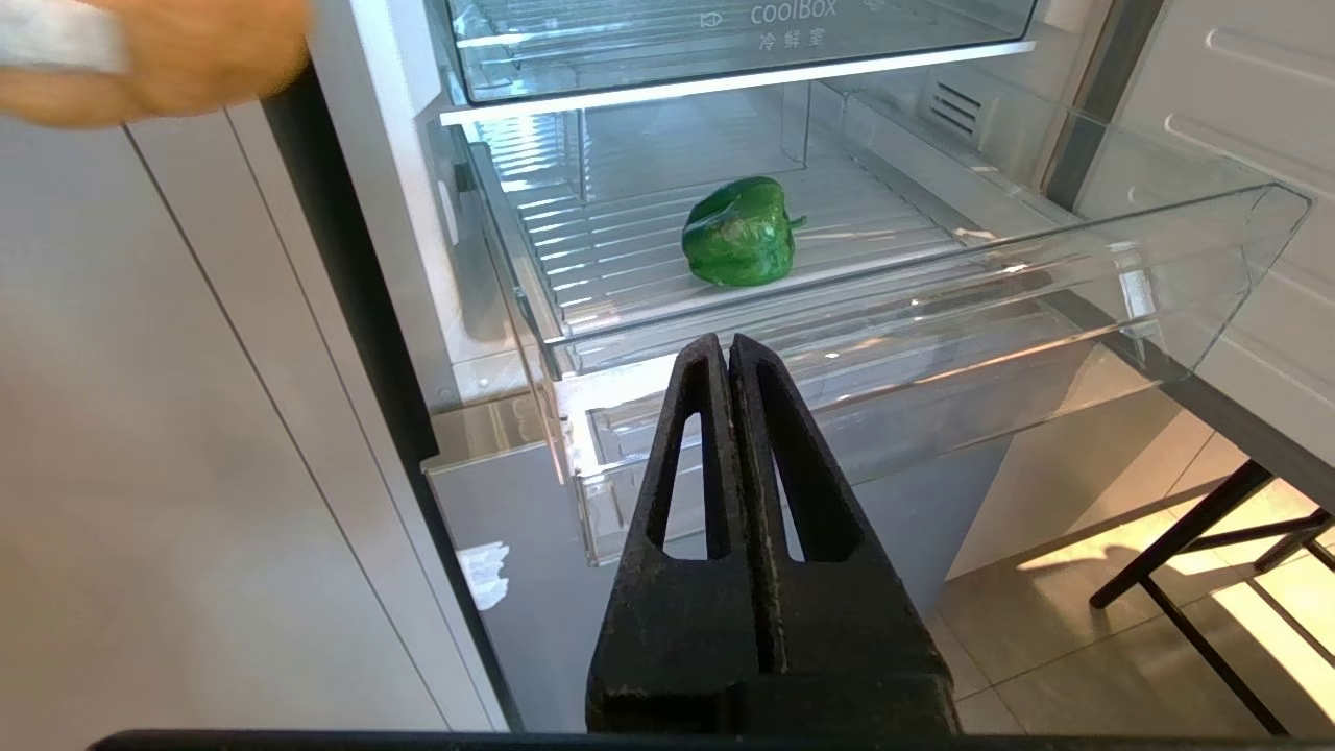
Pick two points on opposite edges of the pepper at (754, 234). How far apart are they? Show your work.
Real span: about 8.3 cm
Endpoints: (689, 215), (793, 246)
Span in pixels = sqrt((793 - 689)^2 + (246 - 215)^2) = 109 px
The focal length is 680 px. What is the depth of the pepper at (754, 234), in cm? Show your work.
Depth = focal length * real span / span in pixels = 680 * 8.3 / 109 = 51.8 cm
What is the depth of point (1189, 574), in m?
1.298
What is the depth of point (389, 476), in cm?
60.1
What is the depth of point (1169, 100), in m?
0.467
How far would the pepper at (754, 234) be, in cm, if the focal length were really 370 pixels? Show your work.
Depth = focal length * real span / span in pixels = 370 * 8.3 / 109 = 28.2 cm
